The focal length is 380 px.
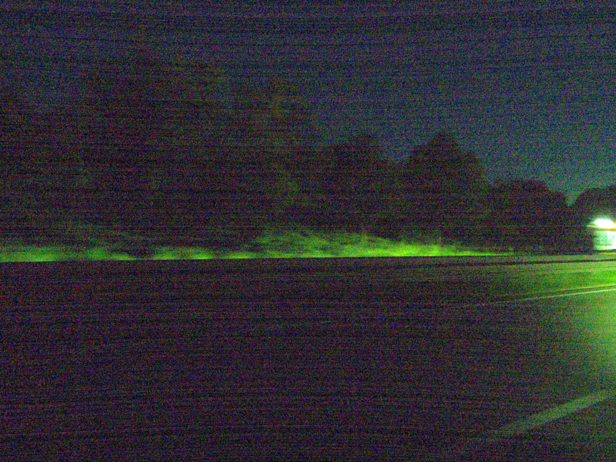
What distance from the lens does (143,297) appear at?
573 cm

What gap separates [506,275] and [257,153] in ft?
93.6

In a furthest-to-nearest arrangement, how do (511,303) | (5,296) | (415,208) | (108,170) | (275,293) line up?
1. (415,208)
2. (108,170)
3. (511,303)
4. (275,293)
5. (5,296)

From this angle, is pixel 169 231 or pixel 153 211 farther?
pixel 153 211

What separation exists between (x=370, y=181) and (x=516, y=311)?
3369 cm

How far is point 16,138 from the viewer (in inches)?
1326

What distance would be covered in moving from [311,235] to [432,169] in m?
18.7

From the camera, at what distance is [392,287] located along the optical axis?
8.71 meters

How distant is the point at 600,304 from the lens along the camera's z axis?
28.4ft

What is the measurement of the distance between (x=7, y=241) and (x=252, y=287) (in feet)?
76.6

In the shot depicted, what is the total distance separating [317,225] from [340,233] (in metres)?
3.57

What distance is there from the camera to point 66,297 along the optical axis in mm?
5234

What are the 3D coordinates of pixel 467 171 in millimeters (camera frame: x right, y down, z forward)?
(17691, -6348, 42501)

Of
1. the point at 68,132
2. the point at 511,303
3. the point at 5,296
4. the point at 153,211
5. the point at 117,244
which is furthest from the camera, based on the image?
the point at 153,211

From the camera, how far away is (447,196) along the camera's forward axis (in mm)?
46111

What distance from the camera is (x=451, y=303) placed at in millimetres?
8314

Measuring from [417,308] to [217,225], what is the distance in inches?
1254

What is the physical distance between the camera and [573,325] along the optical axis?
6526 millimetres

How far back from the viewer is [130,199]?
3352 cm

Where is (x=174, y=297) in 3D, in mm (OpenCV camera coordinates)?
(-2296, 1104, 6438)

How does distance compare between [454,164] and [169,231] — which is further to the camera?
[454,164]

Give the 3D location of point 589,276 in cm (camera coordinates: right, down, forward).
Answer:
(949, 148, 1304)

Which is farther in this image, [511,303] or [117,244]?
[117,244]
